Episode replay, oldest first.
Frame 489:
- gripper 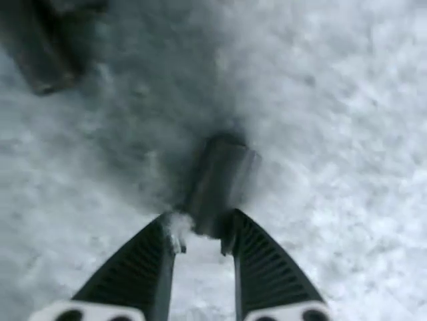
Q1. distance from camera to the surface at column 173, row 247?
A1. 10.8cm

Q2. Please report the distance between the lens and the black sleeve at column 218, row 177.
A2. 10.7cm

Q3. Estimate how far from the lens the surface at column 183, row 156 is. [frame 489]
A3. 11.6cm

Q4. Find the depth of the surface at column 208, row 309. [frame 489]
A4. 13.8cm

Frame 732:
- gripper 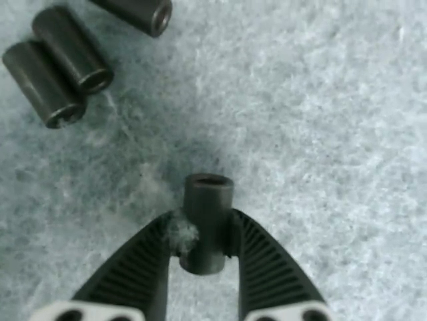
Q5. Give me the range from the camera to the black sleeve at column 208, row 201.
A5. 10.9cm

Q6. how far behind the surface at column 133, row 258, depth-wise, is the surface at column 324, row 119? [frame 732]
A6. 4.8cm

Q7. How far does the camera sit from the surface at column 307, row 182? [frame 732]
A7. 14.0cm

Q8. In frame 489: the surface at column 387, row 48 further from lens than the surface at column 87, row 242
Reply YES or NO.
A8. NO

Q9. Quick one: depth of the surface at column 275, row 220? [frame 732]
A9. 13.9cm

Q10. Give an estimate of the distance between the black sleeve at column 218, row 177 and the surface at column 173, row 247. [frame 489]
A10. 3.0cm

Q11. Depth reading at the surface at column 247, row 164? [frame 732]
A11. 13.9cm

